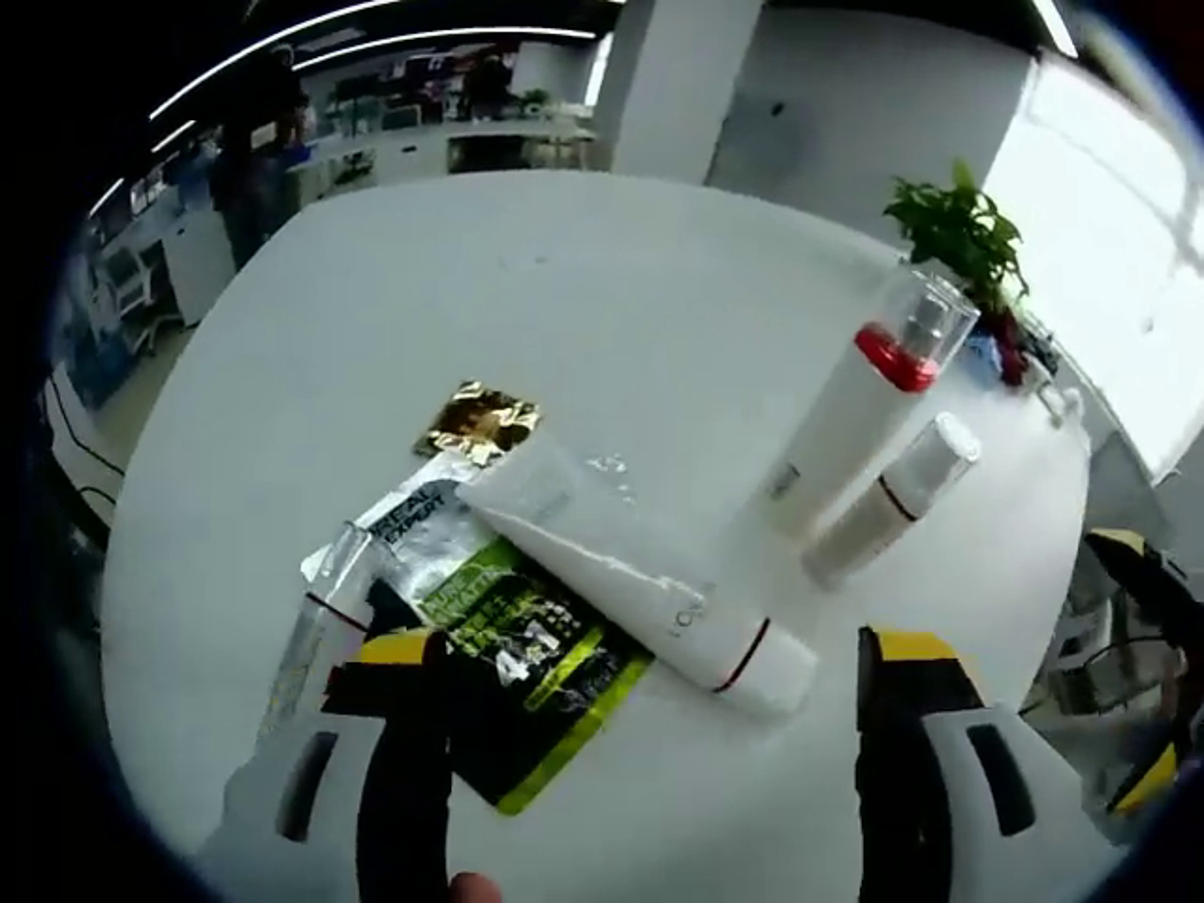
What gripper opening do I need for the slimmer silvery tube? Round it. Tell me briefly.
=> About 4 cm, judging by the image.
